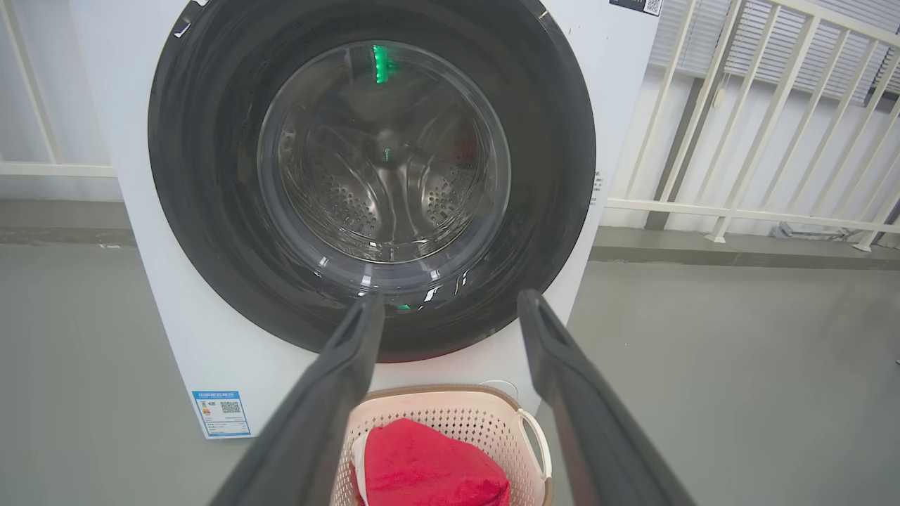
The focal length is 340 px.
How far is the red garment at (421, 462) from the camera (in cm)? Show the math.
Real size ≈ 19.7 cm
Edge pixels: (364, 462), (495, 462)
Size in pixels = 495 − 364 = 131 px
Distance from the camera = focal length × real size / size in pixels = 340 × 19.7 / 131 = 51.1 cm
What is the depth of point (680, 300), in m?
1.289
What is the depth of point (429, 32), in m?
0.340
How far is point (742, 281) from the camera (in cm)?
149.7
